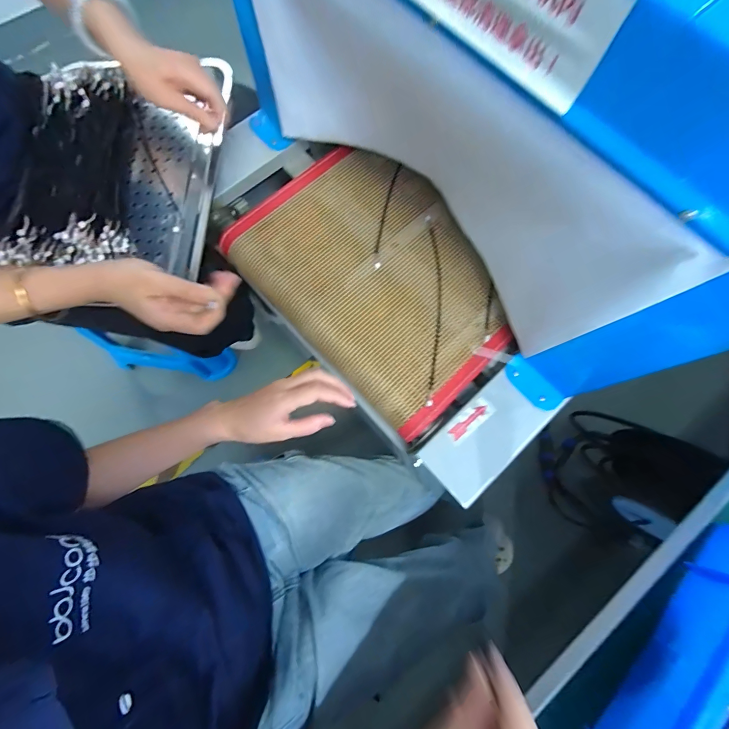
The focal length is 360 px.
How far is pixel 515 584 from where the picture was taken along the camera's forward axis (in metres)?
0.898

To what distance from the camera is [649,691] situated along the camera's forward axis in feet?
0.832

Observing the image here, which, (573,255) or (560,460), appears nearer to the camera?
(573,255)

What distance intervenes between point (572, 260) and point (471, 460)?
0.243m

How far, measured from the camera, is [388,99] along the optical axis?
0.423 meters

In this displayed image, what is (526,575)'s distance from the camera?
0.899m

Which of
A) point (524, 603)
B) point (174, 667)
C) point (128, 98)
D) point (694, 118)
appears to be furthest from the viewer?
point (524, 603)

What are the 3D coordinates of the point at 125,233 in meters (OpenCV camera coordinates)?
(-0.328, -0.179, 0.497)

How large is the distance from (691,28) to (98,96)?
0.689 metres

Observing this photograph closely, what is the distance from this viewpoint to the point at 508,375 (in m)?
0.463

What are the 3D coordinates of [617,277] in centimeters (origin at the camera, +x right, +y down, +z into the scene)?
(20.3, -7.0, 29.1)

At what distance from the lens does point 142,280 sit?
36.1 cm

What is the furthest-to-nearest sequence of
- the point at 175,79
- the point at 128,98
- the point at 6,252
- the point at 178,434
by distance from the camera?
the point at 128,98 > the point at 6,252 > the point at 175,79 > the point at 178,434

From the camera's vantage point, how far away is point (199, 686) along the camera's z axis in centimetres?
31.5

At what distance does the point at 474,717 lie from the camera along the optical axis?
19.7 cm

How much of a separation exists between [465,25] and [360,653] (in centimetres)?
62.1

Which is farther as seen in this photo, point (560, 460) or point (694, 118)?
point (560, 460)

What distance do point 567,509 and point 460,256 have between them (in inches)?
30.58

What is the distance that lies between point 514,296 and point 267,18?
42.1 cm

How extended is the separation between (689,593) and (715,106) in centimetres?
34.5

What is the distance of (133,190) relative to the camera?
0.522 m

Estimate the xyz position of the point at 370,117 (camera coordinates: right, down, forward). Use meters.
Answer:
(0.008, -0.313, 0.460)

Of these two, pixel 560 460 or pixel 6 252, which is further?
pixel 560 460
